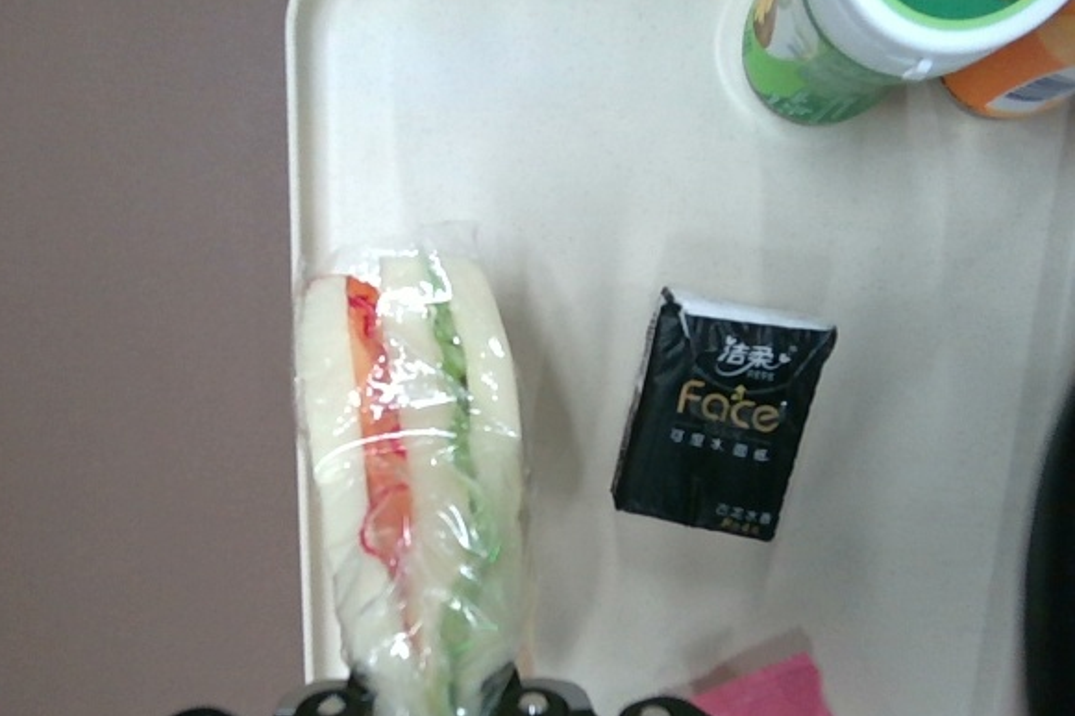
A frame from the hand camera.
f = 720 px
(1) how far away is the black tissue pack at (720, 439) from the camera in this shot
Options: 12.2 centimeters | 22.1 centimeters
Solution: 22.1 centimeters
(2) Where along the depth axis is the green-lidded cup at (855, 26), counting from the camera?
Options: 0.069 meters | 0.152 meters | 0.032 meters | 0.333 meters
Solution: 0.152 meters
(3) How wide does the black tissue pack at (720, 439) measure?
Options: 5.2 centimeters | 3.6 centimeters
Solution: 5.2 centimeters
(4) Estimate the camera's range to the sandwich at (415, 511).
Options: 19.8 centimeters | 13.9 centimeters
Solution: 13.9 centimeters
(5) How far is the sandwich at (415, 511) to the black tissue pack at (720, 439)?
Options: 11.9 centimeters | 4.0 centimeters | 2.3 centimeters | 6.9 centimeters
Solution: 11.9 centimeters
